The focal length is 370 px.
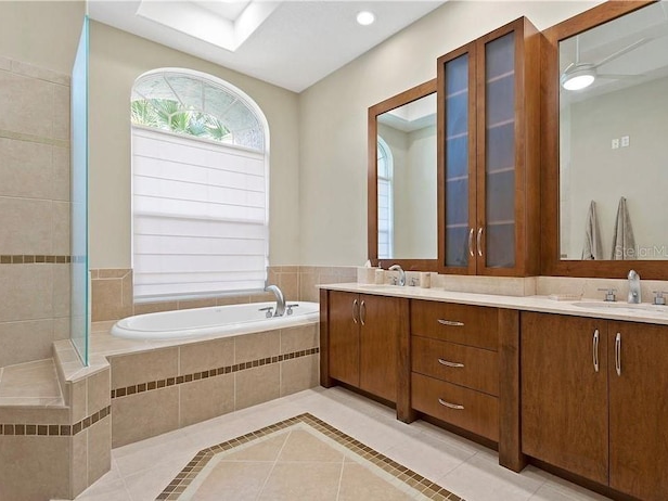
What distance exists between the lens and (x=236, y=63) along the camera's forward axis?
3558 millimetres

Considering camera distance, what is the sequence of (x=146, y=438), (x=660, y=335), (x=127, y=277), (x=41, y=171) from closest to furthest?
(x=660, y=335) < (x=146, y=438) < (x=41, y=171) < (x=127, y=277)

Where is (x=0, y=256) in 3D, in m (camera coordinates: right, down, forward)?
(-2.07, 0.04, 2.29)

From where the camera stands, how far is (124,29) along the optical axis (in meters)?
3.04

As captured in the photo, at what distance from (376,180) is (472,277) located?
4.27 ft

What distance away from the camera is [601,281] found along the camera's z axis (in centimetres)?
194

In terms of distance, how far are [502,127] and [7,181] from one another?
9.98 feet

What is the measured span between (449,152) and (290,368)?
188cm

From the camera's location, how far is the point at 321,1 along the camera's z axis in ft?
8.92

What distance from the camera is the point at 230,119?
379cm

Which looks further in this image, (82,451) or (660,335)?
(82,451)

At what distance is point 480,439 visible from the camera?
1972 millimetres

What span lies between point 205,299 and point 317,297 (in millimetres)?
1120

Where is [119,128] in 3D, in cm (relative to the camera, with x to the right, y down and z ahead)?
(-176, -100, 304)

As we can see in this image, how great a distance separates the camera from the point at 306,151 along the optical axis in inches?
161

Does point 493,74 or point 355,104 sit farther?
point 355,104

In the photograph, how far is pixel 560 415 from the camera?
1.59 metres

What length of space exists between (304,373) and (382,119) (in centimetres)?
219

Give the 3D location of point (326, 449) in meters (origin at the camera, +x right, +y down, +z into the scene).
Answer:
(-0.04, 1.04, 1.93)

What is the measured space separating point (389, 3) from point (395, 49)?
1.27ft

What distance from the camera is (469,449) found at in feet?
6.32

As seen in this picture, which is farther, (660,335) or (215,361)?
(215,361)

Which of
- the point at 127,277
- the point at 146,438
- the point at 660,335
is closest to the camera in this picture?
the point at 660,335
